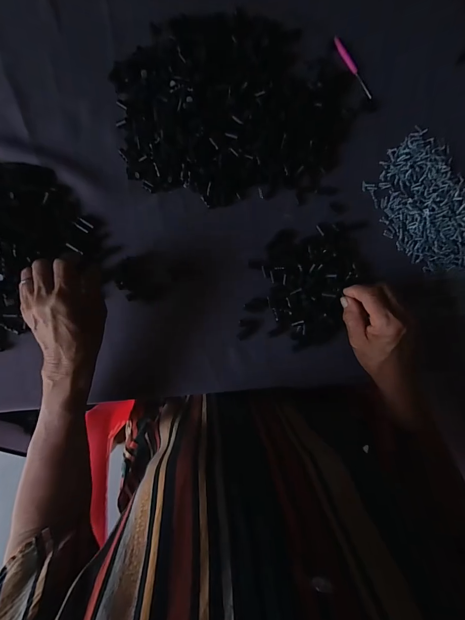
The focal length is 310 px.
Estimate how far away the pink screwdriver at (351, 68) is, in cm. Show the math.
Edges: (334, 38), (371, 100)
Physical size across the line of sight ≈ 10.6 cm
Apparent size = sqrt((371 - 334)^2 + (100 - 38)^2) = 72 px
Distance from the camera = focal length * physical size / apparent size = 310 * 10.6 / 72 = 45.6 cm
